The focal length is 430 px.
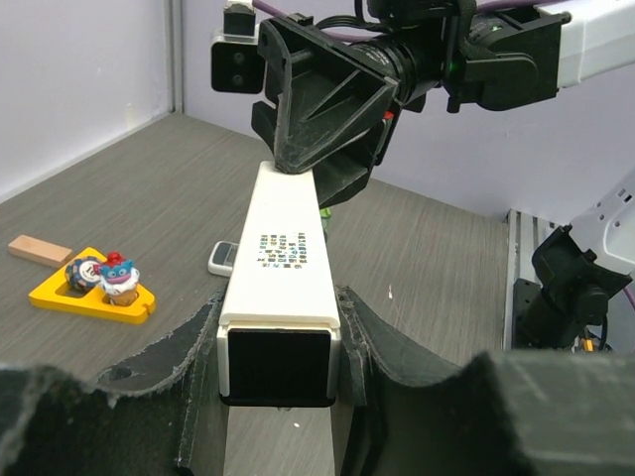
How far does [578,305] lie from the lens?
0.475m

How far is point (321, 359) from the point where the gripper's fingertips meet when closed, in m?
0.050

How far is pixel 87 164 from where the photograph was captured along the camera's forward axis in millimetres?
702

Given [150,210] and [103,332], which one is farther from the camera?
[150,210]

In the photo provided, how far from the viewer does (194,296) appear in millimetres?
522

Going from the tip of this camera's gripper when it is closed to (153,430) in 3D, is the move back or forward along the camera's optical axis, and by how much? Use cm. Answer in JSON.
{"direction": "back", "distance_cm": 9.5}

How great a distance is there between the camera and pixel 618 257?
17.75 inches

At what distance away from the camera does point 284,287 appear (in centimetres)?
11.3

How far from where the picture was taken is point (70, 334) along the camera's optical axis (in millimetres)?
448

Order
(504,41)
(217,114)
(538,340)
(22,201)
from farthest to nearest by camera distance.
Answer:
(217,114) > (22,201) > (538,340) > (504,41)

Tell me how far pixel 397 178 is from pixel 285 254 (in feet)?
2.449

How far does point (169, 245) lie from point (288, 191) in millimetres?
445

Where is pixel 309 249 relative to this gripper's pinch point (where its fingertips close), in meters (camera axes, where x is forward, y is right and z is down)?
(-0.014, 0.008, -0.015)

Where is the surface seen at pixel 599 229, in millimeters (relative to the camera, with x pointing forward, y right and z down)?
(456, 292, -9)

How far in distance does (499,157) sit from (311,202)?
0.690 m

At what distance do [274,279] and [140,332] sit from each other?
0.407m

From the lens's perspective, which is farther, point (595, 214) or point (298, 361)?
point (595, 214)

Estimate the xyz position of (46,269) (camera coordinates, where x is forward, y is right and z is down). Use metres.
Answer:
(0.510, -0.336, 0.039)

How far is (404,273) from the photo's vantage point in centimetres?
62.6

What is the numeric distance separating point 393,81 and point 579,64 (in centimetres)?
17.2

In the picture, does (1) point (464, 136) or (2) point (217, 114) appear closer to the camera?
(1) point (464, 136)

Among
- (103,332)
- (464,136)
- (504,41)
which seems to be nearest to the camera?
(504,41)

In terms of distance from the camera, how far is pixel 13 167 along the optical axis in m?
0.628

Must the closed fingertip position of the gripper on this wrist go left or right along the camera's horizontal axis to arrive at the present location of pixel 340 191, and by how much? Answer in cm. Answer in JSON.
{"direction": "right", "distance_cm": 2.5}

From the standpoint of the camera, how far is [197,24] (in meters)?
0.835

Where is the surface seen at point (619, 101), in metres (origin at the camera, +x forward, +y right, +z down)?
(0.664, 0.454, -0.206)

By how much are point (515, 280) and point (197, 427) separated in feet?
2.164
